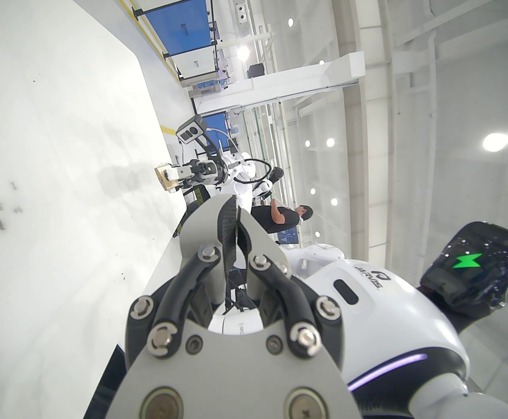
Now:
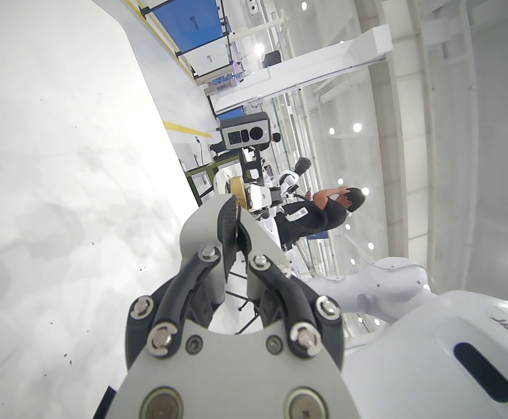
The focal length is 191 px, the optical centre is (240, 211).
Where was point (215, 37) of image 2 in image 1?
[203, 45]
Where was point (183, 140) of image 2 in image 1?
[167, 141]
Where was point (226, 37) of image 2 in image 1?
[214, 46]
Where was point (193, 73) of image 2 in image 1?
[179, 75]
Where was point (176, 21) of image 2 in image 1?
[167, 25]
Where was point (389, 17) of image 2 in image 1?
[364, 45]
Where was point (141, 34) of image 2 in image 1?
[133, 35]
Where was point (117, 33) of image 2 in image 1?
[132, 63]
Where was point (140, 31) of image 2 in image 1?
[132, 32]
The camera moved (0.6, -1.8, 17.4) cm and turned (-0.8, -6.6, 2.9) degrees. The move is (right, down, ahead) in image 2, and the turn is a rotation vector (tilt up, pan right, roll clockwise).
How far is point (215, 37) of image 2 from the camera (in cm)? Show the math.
Same point in image 1: (203, 45)
Lens distortion: too large to triangulate
Estimated depth ≈ 348.8 cm
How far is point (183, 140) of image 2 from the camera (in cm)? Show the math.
Same point in image 1: (167, 141)
Lens distortion: small
With the camera's turn undone = (167, 141) rotated by (0.8, 6.6, -2.9) degrees = (188, 144)
Shift in x = 188 − 183 = 5 px, too small to triangulate
Estimated depth ≈ 268.8 cm
